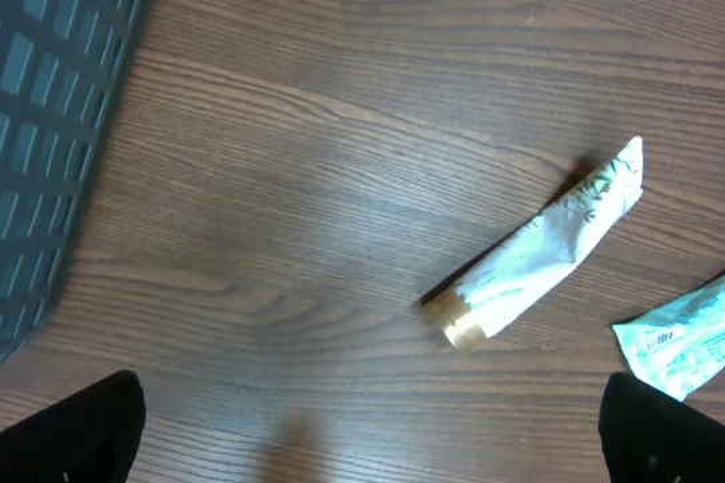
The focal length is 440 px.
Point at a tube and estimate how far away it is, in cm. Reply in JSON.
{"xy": [532, 260], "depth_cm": 33.7}
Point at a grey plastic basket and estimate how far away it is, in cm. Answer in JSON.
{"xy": [34, 55], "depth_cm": 21.4}
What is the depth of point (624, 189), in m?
0.33
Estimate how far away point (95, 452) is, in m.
0.08
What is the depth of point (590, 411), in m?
0.09
